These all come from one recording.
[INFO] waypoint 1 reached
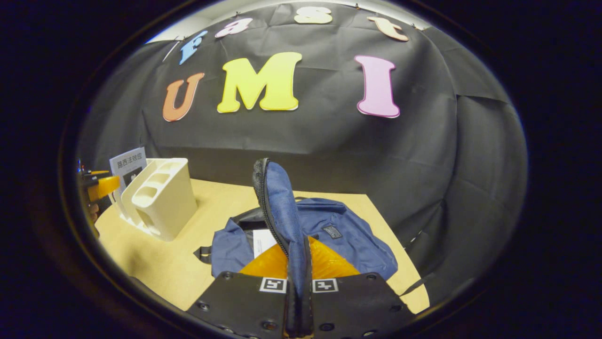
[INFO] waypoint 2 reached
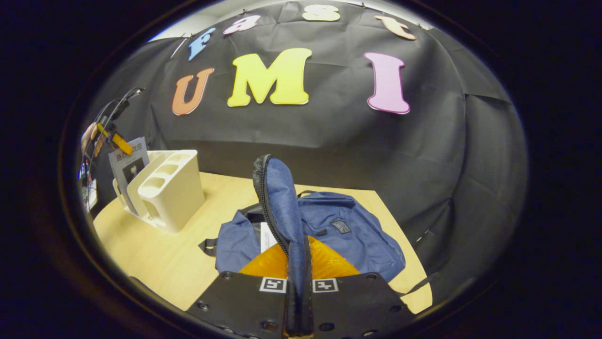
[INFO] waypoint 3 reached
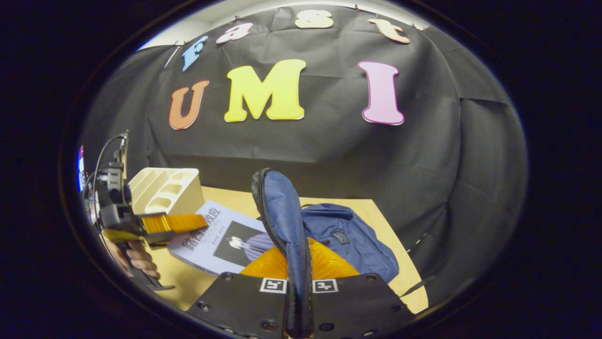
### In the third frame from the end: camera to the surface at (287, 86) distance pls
47 cm.

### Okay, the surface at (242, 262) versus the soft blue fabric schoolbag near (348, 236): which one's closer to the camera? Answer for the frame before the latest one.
The surface at (242, 262).

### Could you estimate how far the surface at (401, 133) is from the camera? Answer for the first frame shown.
46 cm.

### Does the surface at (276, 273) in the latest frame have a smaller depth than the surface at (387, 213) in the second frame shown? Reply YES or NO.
YES.

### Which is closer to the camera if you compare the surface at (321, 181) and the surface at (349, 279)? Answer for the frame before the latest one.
The surface at (349, 279).

